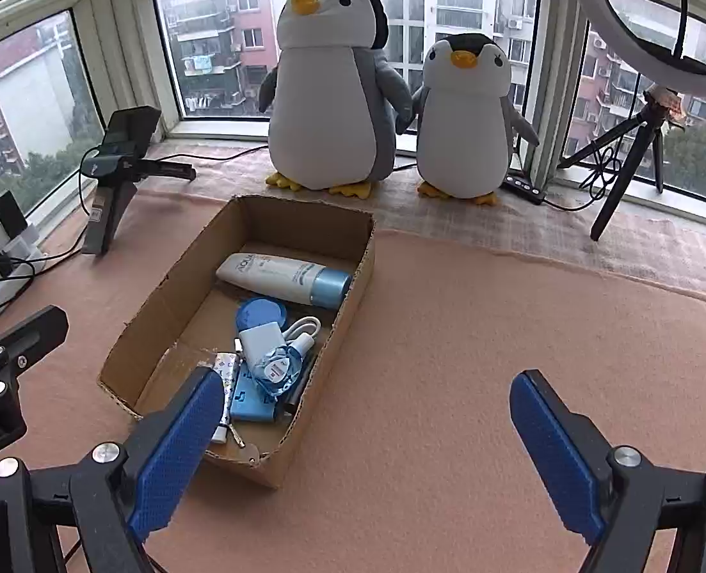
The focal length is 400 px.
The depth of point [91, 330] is 37.8 cm.
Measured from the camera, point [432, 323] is 36.9 cm away.
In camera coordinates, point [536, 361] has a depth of 33.0 cm.
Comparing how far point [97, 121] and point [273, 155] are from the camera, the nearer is point [273, 155].
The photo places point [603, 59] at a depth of 37.7 cm.
